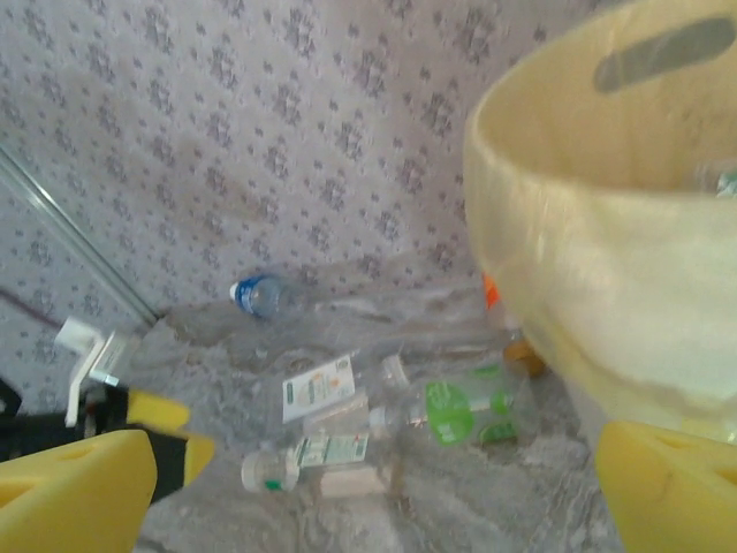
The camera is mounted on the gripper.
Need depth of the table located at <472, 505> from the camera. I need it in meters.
0.390 meters
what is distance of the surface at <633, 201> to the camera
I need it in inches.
6.0 inches
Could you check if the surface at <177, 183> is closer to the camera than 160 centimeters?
yes
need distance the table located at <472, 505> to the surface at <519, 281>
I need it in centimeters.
27.3 centimeters
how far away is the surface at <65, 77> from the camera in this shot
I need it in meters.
0.618 meters
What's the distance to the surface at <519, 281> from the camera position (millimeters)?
202 millimeters
